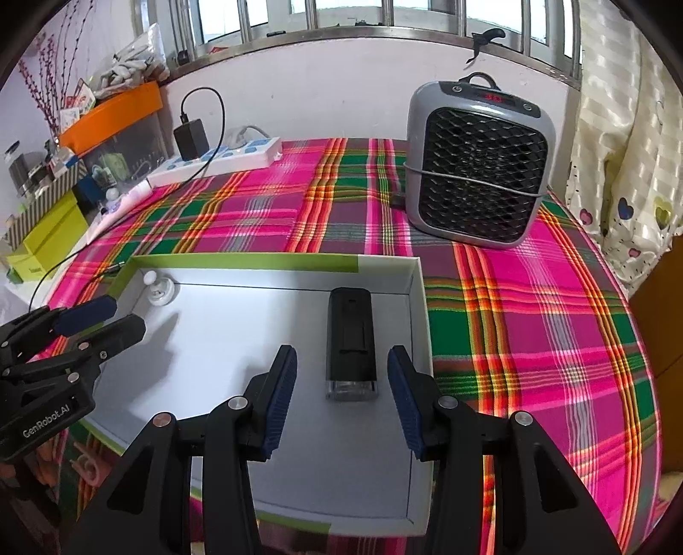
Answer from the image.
Which one is more in the foreground, pixel (331, 475) or pixel (537, 267)?

pixel (331, 475)

Which one is more in the foreground, pixel (272, 171) or pixel (197, 345)?

pixel (197, 345)

Which one is more in the foreground, pixel (338, 406) or pixel (150, 157)?

pixel (338, 406)

distance camera pixel (332, 118)

around 44.4 cm

From pixel (332, 118), how far is pixel (331, 475)?

around 54.3 cm

Distance, pixel (150, 157) to pixel (537, 267)?

around 71.5 cm

